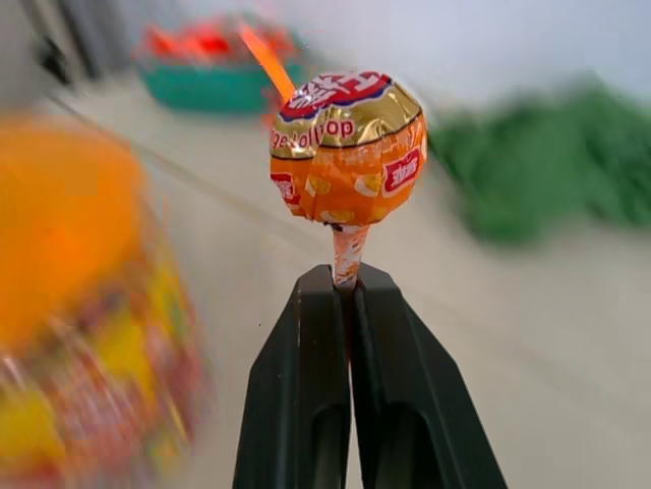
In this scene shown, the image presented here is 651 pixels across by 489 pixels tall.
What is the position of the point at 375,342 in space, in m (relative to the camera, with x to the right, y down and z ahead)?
(0.009, 0.016, 0.066)

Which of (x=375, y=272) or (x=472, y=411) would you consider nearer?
(x=472, y=411)

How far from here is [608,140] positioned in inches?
14.21

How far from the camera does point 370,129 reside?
7.0cm

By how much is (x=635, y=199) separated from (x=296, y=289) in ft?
1.256

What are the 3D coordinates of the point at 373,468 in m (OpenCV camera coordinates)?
(0.009, 0.036, 0.064)

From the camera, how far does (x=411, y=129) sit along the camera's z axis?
7.3 centimetres

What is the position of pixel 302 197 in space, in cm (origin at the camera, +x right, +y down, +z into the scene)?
(-0.3, -0.9, 7.5)

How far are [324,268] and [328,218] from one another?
20 mm

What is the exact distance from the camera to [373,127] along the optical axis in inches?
2.78

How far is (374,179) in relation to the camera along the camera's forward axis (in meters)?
0.071

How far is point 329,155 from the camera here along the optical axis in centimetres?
7.1

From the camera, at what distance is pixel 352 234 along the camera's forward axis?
77mm

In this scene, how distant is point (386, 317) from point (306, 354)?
17 mm

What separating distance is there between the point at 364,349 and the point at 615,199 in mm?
375

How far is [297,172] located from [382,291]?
2.8cm

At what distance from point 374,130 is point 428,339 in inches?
1.47

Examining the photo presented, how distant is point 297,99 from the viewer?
8.0 cm

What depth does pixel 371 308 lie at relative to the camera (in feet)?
0.243
